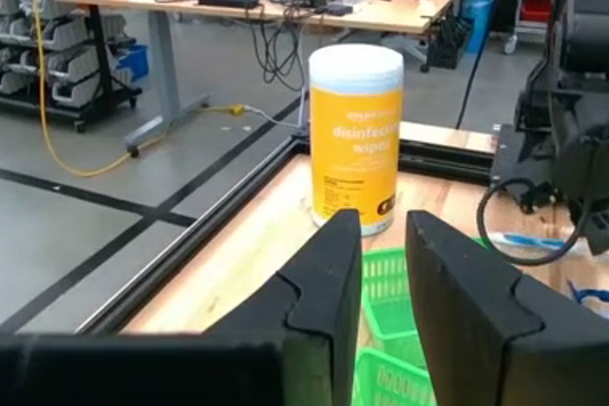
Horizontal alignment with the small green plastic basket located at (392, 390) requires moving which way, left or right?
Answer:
Right!
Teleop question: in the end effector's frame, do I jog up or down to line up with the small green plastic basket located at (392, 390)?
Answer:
Down.
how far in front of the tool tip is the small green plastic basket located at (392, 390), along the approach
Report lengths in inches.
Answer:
8.2 inches forward.
